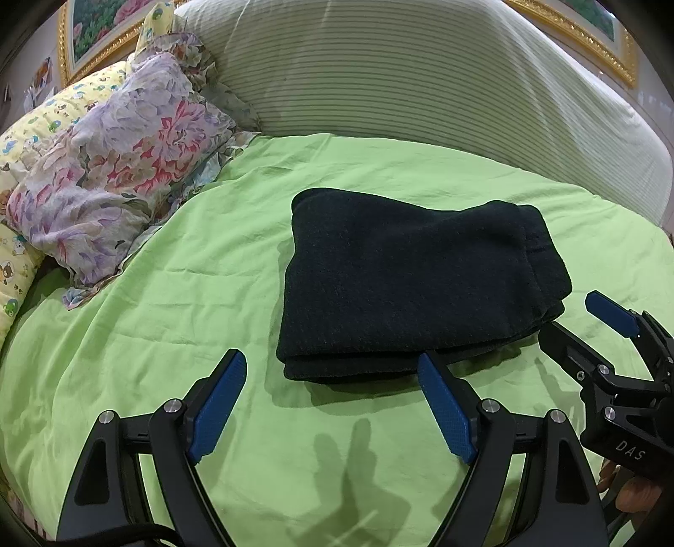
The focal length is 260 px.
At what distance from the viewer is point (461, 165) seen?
0.348 m

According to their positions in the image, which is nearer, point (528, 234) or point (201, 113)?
point (528, 234)

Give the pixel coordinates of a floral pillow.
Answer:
(114, 181)

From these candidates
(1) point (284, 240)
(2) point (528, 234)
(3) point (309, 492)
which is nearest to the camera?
(3) point (309, 492)

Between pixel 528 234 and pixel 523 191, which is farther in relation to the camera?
pixel 523 191

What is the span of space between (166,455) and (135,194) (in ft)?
1.138

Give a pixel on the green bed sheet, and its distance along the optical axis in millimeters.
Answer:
(177, 320), 217 millimeters

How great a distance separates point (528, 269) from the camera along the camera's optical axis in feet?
0.570

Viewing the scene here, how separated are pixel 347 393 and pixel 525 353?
0.174 m

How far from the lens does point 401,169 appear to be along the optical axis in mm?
340

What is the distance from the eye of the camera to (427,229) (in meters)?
0.193

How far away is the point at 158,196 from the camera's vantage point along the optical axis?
30.0 cm

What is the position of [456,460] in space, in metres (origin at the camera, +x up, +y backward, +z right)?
(-0.132, -0.140, 0.091)

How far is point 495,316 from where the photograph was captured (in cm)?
16.3

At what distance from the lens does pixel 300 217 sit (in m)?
0.216

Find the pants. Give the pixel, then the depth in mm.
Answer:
(416, 286), 173 mm

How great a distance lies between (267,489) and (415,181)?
14.69 inches

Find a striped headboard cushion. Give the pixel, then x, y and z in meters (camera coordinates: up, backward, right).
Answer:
[421,84], at (0.306, -0.303, 0.139)

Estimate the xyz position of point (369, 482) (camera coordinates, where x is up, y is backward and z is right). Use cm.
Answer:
(-13.8, -13.7, 2.5)

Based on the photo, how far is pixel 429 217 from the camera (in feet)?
0.693

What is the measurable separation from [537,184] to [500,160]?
0.084 m
